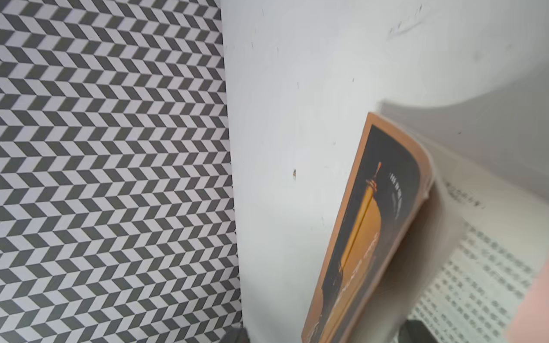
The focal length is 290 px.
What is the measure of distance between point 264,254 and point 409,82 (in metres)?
0.340

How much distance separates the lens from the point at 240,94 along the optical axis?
522mm

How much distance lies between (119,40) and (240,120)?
273 millimetres

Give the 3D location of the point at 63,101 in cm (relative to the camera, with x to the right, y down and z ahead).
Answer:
(-36.9, -11.6, 53.3)

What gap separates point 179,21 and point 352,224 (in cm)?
56.0

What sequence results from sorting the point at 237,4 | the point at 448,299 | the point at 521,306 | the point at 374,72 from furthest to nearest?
the point at 237,4 > the point at 374,72 > the point at 448,299 > the point at 521,306

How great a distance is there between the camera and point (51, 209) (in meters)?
0.534

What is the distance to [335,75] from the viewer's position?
244mm

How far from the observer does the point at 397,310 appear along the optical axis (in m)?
0.136

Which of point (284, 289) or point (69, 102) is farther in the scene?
point (69, 102)

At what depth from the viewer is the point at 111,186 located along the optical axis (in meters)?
0.569

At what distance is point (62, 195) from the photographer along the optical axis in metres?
0.540

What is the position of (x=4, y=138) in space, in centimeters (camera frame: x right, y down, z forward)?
(-44.1, -5.1, 50.4)

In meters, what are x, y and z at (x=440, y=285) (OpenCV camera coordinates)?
(0.094, 0.060, 0.159)

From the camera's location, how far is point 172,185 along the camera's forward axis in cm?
61.2

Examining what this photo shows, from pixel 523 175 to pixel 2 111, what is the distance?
2.214ft

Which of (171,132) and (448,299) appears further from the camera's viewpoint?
(171,132)

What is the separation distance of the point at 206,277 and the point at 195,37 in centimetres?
48.0

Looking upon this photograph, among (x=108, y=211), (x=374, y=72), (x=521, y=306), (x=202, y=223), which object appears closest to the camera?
(x=521, y=306)

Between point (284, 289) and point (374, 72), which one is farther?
point (284, 289)

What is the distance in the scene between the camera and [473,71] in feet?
0.450

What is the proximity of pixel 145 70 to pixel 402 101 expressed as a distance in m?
0.544

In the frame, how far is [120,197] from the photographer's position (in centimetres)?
57.6
